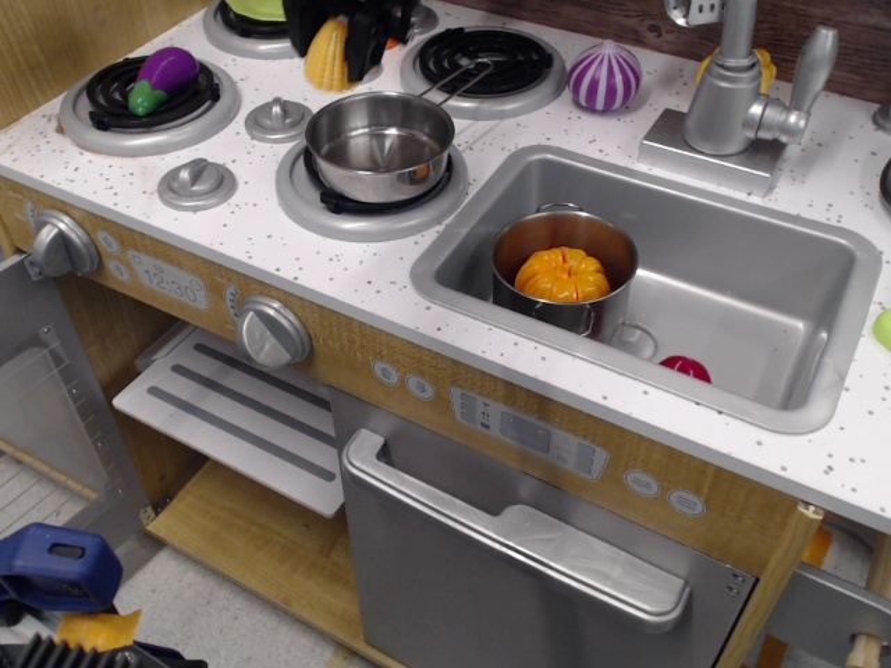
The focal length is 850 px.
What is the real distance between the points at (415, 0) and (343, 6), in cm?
4.8
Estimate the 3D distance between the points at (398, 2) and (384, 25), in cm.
2.2
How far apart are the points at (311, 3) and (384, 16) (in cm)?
5.3
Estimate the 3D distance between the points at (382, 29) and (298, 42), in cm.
6.2
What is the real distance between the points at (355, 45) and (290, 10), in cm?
4.6
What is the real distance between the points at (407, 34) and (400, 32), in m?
0.004
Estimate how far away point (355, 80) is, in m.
0.516
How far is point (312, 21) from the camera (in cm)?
51.8
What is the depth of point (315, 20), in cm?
52.0
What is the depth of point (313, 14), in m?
0.516
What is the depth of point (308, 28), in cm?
51.8
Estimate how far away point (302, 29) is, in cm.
51.3
